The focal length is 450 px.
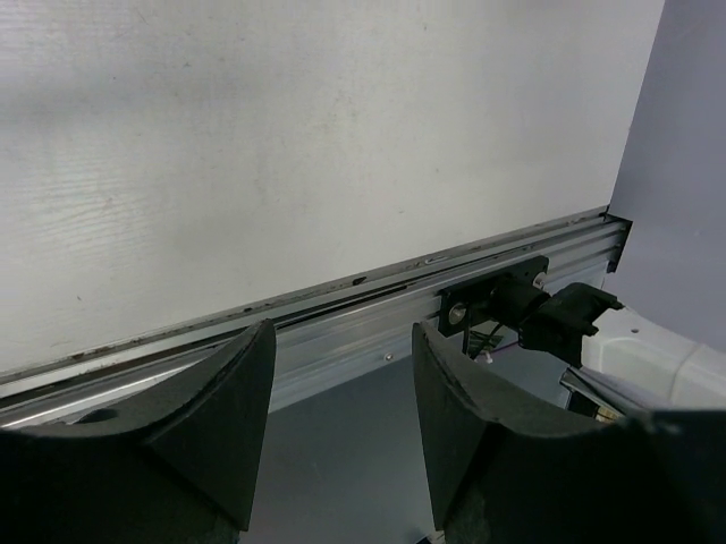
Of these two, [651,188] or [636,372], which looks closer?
[636,372]

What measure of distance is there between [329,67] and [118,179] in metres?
0.18

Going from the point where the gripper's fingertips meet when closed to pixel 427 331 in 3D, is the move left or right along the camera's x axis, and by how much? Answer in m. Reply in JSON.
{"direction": "right", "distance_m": 0.024}

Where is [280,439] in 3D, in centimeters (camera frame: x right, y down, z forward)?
(-8.6, 17.5, 48.1)

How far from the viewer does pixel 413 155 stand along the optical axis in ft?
1.42

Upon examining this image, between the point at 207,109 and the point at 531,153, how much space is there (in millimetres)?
382

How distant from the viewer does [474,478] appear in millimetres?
70

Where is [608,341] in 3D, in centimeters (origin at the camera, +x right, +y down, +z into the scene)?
(24.8, 6.5, 44.3)

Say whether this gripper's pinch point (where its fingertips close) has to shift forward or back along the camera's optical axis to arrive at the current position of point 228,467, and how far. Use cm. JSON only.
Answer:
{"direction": "back", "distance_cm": 5.3}

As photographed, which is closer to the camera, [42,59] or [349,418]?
[42,59]

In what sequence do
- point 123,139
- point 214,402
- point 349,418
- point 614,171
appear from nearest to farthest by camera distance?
1. point 214,402
2. point 123,139
3. point 349,418
4. point 614,171

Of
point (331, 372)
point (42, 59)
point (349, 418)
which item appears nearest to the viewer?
point (42, 59)

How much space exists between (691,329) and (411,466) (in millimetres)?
485

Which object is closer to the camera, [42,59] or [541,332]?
[42,59]

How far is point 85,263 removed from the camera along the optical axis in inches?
12.02

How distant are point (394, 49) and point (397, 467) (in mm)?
534

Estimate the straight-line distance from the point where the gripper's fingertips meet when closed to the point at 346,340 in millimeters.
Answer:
334

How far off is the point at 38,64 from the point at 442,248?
0.39 meters

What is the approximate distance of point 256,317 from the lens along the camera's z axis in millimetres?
407

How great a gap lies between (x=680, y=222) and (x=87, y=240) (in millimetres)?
767

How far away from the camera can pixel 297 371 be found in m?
0.46

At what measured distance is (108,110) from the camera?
279 millimetres

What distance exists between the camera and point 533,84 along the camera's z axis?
1.594ft

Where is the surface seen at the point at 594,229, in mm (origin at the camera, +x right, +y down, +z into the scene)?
(371, -76, 702)

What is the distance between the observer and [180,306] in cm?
35.7

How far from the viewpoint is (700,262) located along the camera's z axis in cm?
65.9

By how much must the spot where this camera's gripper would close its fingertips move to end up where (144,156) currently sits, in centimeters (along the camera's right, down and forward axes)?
(-14.2, -9.9, 15.2)
